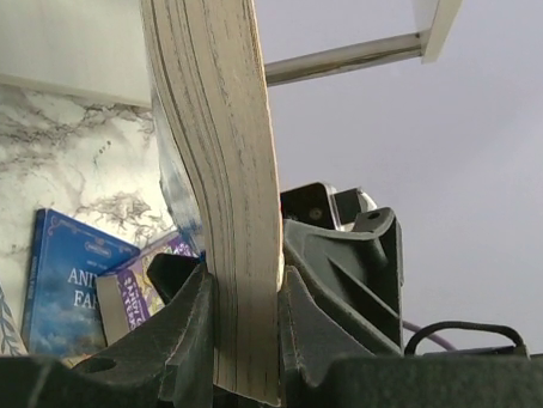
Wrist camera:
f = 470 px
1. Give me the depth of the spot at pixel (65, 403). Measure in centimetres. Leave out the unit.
4.3
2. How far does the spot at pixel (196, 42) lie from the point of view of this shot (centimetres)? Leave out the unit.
11.0
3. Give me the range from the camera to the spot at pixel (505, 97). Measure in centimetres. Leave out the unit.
77.1
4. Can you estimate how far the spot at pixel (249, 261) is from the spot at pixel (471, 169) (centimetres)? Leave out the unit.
74.3
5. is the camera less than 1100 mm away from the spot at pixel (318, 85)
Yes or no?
Yes.
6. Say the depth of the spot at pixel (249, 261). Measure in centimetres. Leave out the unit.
12.5
